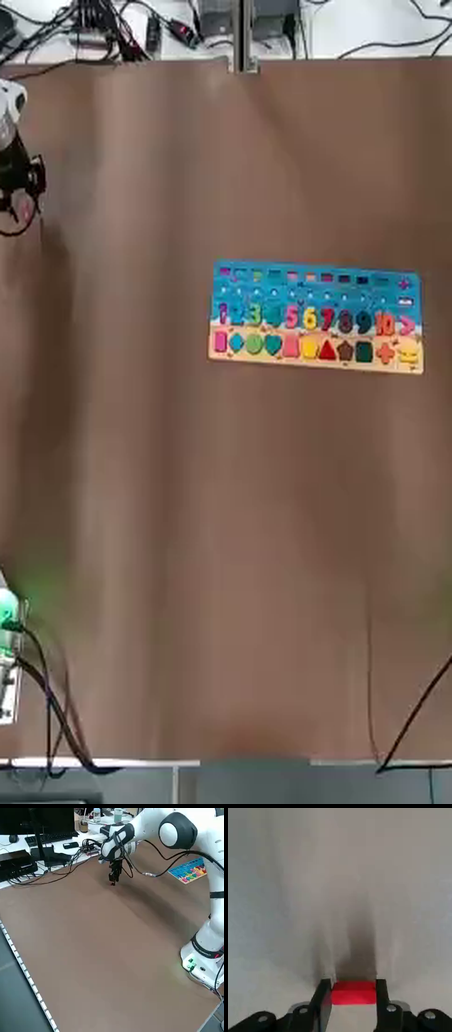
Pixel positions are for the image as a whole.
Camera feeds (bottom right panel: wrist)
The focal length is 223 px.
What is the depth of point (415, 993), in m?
0.17
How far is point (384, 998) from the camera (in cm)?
12.1
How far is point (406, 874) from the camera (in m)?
0.15
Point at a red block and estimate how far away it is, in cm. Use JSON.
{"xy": [353, 993], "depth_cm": 15.2}
